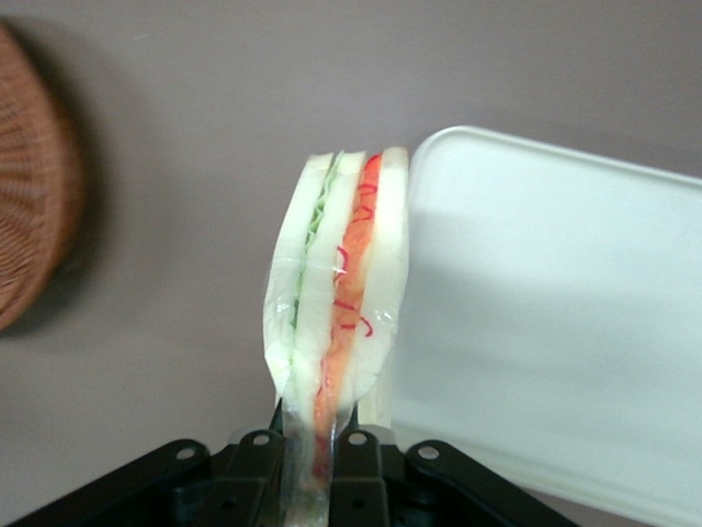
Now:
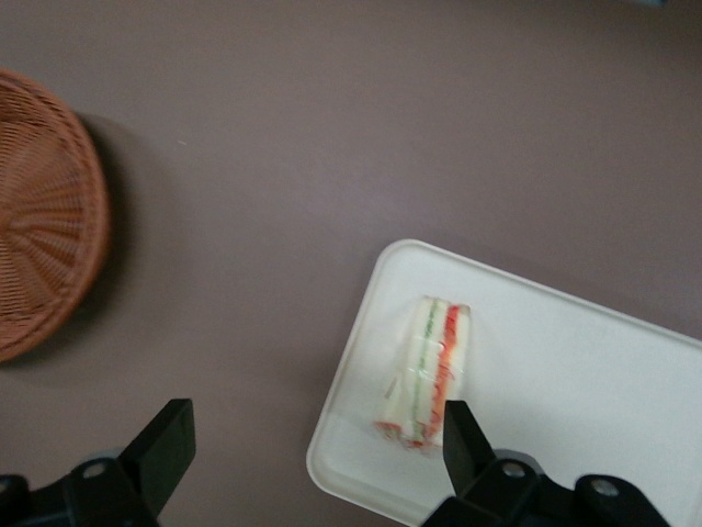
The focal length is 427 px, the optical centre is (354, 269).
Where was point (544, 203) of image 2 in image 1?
[646, 46]
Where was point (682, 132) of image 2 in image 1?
out of view
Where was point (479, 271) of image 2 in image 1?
[553, 158]
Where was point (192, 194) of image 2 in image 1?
[166, 106]
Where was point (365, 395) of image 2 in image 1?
[415, 332]
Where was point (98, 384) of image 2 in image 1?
[106, 348]
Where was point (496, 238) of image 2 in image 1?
[574, 109]
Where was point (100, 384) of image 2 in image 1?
[108, 348]
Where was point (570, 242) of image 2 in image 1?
[687, 98]
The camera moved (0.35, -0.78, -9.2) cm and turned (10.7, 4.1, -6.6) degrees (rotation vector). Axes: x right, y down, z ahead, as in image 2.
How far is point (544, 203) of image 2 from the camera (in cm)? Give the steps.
In image 1: (646, 46)
Lens distortion: small
Corrected for the turn = (646, 46) rotated by (-10.7, -4.1, 6.6) degrees = (603, 175)
Shift in x = 603 - 544 = 59 px
Pixels from centre = 603 - 354 = 249 px
Depth = (focal length * move right - pixels from centre * move ahead) / shift = (427 * 0.35 - 249 * (-9.2)) / 59 = (149.45 - (-2290.8)) / 59 = 2440.25 / 59 = 41.4 cm
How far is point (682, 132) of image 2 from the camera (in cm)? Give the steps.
In image 1: out of view, so can't triangulate
Depth: about 40.8 cm
